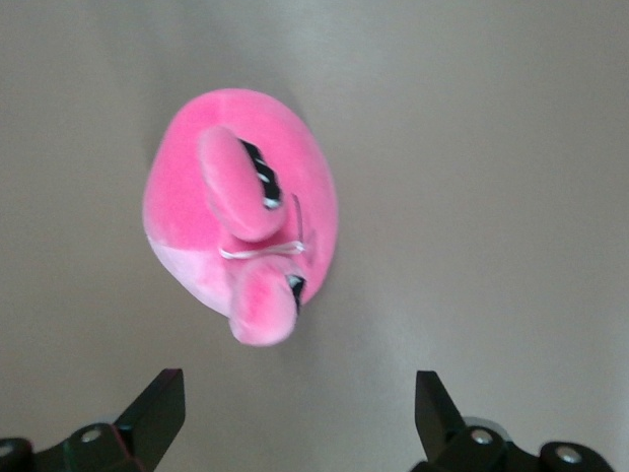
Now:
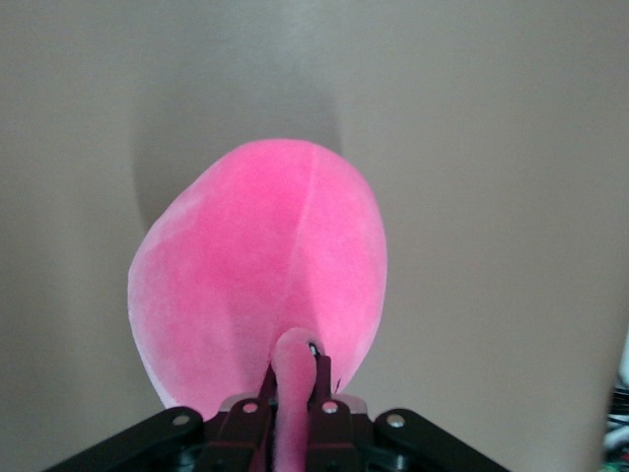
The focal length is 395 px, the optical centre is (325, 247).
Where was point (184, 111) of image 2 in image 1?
[186, 60]
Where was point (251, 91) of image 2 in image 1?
[231, 29]
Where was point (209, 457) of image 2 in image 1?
on the gripper
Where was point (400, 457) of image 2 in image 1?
on the gripper
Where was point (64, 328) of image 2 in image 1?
[143, 257]
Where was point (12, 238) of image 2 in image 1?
[94, 193]
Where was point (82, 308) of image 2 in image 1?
hidden
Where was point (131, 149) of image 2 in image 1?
[156, 102]
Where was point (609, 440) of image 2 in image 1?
out of view
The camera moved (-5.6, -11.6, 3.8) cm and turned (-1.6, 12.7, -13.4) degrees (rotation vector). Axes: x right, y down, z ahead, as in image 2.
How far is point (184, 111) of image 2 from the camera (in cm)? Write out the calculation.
In image 1: (186, 60)
Lens distortion: small
Corrected for the turn = (186, 60) rotated by (1.6, -12.7, 13.4) degrees = (132, -14)
Disparity in y = -14 - 111 = -125 px
Pixels from centre = -14 - 247 = -261 px
Depth = (focal length * move down - pixels from centre * move ahead) / disparity = (395 * (-11.6) - (-261) * 3.8) / (-125) = (-4582 - (-991.8)) / (-125) = -3590.2 / (-125) = 28.7 cm
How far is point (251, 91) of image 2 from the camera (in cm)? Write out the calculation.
In image 1: (231, 29)
Lens distortion: small
Corrected for the turn = (231, 29) rotated by (1.6, -12.7, 13.4) degrees = (191, -29)
Disparity in y = -29 - 91 = -120 px
Pixels from centre = -29 - 247 = -276 px
Depth = (focal length * move down - pixels from centre * move ahead) / disparity = (395 * (-11.6) - (-276) * 3.8) / (-120) = (-4582 - (-1048.8)) / (-120) = -3533.2 / (-120) = 29.4 cm
